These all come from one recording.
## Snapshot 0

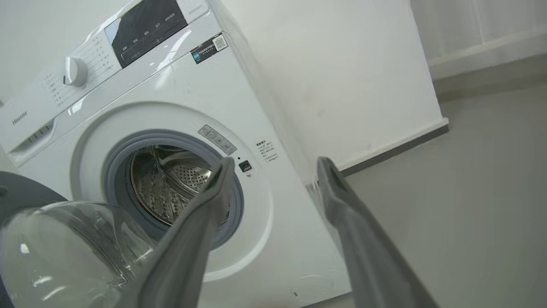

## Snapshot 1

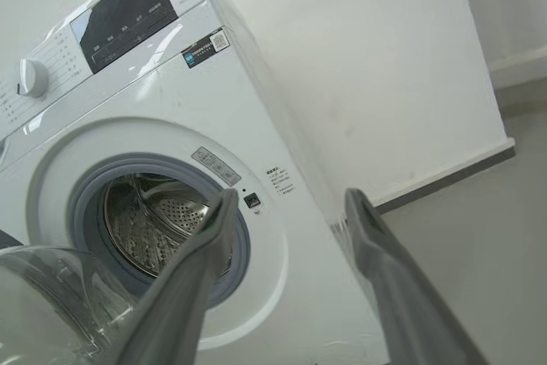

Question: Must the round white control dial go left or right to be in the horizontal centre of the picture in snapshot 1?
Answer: right

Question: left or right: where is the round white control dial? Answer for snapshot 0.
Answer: left

